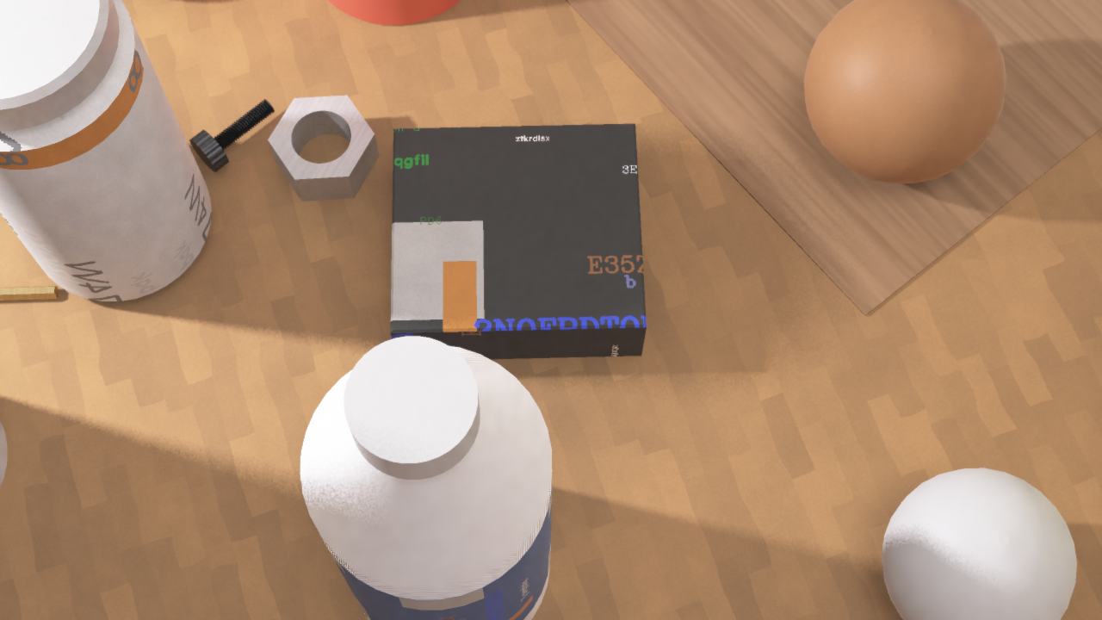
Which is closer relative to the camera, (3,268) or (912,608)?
(912,608)

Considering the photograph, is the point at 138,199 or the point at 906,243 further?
the point at 906,243

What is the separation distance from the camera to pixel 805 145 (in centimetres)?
54.3

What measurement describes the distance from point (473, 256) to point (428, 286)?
0.018m

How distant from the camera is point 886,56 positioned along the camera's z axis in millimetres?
483

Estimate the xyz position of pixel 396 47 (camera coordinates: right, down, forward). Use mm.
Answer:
(-57, -97, 558)

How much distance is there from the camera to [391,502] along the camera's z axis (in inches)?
13.92

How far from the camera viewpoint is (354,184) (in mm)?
528

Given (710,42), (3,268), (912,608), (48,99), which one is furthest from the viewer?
(710,42)

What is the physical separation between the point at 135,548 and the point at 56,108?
0.154 metres

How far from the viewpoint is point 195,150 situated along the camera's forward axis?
0.536 m

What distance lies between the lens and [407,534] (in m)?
0.359

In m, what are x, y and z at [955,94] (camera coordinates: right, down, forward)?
(0.129, -0.069, 0.482)

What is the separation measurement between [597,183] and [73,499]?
0.659 ft

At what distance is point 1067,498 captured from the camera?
49.5 centimetres

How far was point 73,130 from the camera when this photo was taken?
0.416 meters

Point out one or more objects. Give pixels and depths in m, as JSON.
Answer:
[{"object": "ball", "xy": [978, 550], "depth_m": 0.431}, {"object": "nut", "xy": [314, 124], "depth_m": 0.536}]

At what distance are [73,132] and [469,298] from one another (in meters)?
0.136
